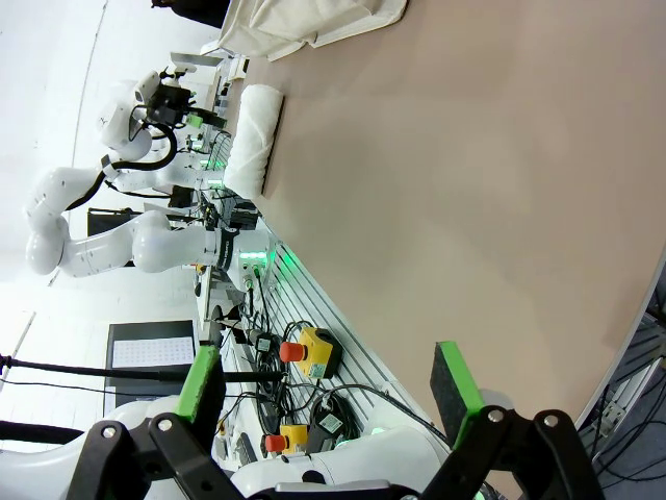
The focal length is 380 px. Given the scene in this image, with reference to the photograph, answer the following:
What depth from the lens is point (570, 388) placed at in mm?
169

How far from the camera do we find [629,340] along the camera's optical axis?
5.79 inches

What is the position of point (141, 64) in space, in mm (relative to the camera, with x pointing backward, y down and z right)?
(-4728, -2962, -2957)

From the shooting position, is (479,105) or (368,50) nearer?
(479,105)

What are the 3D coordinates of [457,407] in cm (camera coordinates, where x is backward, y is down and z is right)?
(-11.1, 4.9, 4.0)

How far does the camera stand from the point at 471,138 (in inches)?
10.03

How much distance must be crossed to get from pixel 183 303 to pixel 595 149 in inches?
182.95

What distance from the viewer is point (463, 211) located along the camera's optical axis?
259 millimetres

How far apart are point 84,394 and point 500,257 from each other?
11.650 ft

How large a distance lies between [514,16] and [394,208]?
0.196 m

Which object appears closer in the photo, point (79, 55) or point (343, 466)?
point (343, 466)

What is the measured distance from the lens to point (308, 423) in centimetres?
76.0

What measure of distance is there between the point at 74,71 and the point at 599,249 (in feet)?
21.028

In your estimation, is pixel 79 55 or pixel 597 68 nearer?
pixel 597 68

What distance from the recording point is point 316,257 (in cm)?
47.5

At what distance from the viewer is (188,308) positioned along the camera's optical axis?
428.4 cm

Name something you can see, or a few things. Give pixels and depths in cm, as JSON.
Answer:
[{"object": "white towel", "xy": [255, 136], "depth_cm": 66.5}]

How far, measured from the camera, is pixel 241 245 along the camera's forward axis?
106.5 centimetres
